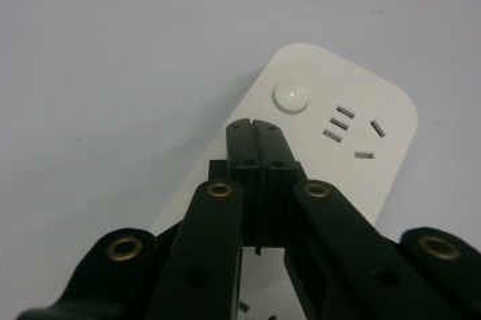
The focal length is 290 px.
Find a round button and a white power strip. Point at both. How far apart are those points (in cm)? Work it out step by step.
Round button: pixel (290, 94), depth ≈ 12.2 cm
White power strip: pixel (344, 115), depth ≈ 12.1 cm
Difference in the image plane ≈ 2.4 cm
Depth difference = 12.2 − 12.1 = 0.1 cm
Total distance = √(difference in the image plane² + depth difference²) = √(2.4² + 0.1²) = 2.4 cm
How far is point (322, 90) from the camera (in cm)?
12.5
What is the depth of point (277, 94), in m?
0.12
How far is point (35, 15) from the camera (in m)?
0.17
